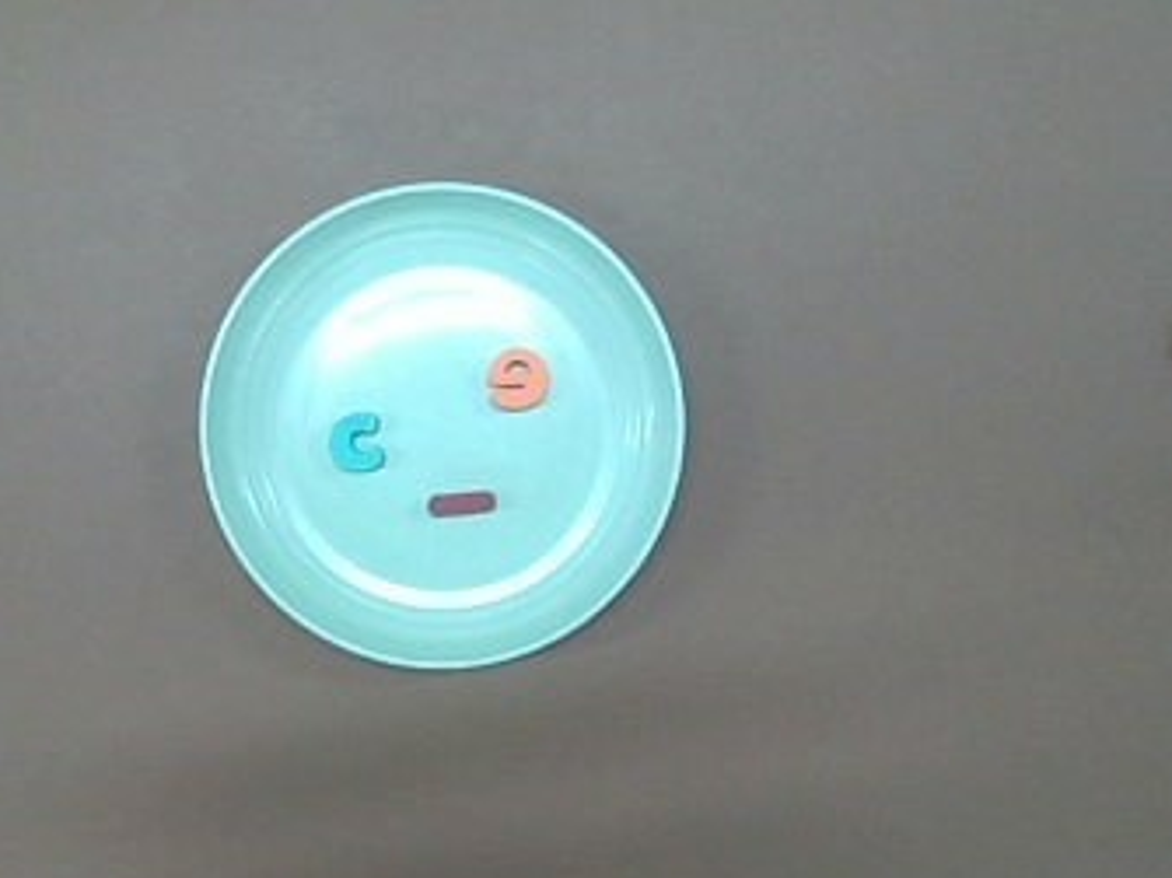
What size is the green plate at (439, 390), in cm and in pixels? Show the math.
True size ~ 19.7 cm
Edge pixels: (201, 426), (683, 426)
Size in pixels = 683 - 201 = 482 px
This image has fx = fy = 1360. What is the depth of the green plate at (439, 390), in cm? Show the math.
Distance = focal length * true size / size in pixels = 1360 * 19.7 / 482 = 55.6 cm
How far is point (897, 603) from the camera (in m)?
0.581
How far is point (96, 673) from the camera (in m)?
0.598
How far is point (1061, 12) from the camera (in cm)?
54.5
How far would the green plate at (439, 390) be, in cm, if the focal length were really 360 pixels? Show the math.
Distance = focal length * true size / size in pixels = 360 * 19.7 / 482 = 14.7 cm
